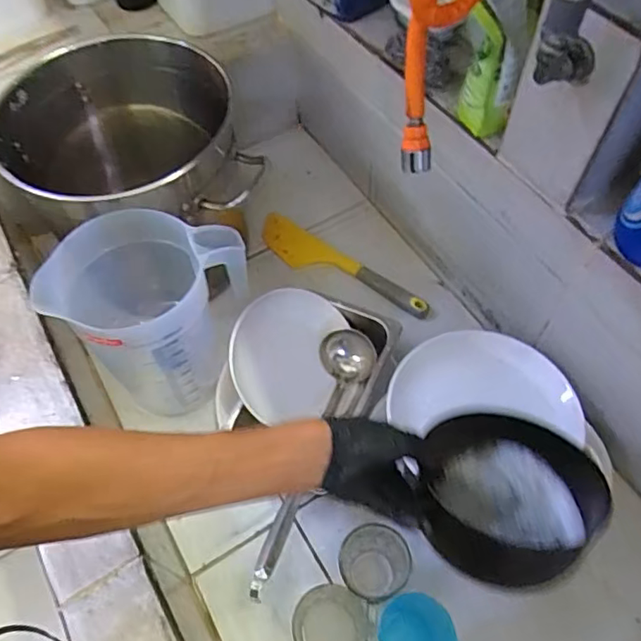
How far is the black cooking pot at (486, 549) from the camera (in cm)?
54.3
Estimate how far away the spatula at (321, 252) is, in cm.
91.9
